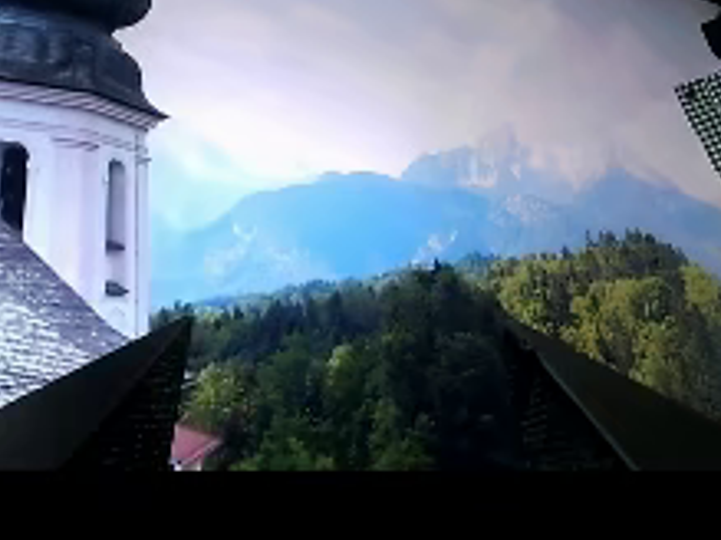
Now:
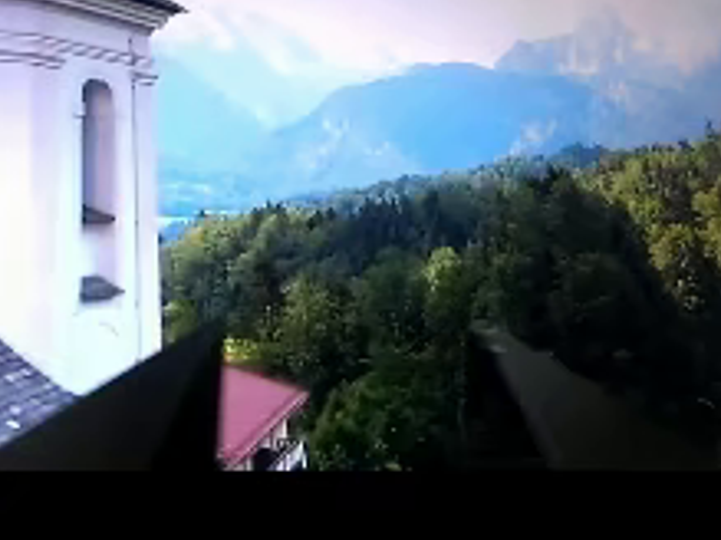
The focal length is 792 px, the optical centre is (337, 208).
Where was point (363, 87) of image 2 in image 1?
[275, 193]
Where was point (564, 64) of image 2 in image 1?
[466, 176]
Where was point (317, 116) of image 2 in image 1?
[228, 221]
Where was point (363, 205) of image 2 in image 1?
[270, 308]
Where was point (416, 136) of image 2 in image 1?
[324, 242]
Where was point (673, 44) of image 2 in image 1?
[564, 161]
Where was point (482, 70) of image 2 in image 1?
[388, 180]
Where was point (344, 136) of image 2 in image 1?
[253, 240]
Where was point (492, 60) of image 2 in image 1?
[399, 170]
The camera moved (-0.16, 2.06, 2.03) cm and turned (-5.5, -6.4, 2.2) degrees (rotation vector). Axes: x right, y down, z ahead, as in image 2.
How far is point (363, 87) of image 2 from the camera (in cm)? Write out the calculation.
Match in image 1: (275, 193)
Lens distortion: small
With the camera's turn undone = (275, 193) rotated by (5.5, 6.4, -2.2) degrees = (362, 117)
Shift in y = 117 − 87 = 30 px
Pixels from centre = 117 − 208 = -91 px
Depth = (focal length × move down − pixels from centre × move ahead) ÷ shift = (792 × 2.06 − (-91) × 2.03) ÷ 30 = (1631.52 − (-184.73)) ÷ 30 = 1816.25 ÷ 30 = 60.5 cm
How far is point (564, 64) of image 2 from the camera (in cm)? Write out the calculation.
Match in image 1: (466, 176)
Lens distortion: small
With the camera's turn undone = (466, 176) rotated by (5.5, 6.4, -2.2) degrees = (558, 91)
Shift in y = 91 − 64 = 27 px
Pixels from centre = 91 − 208 = -117 px
Depth = (focal length × move down − pixels from centre × move ahead) ÷ shift = (792 × 2.06 − (-117) × 2.03) ÷ 27 = (1631.52 − (-237.51)) ÷ 27 = 1869.03 ÷ 27 = 69.2 cm
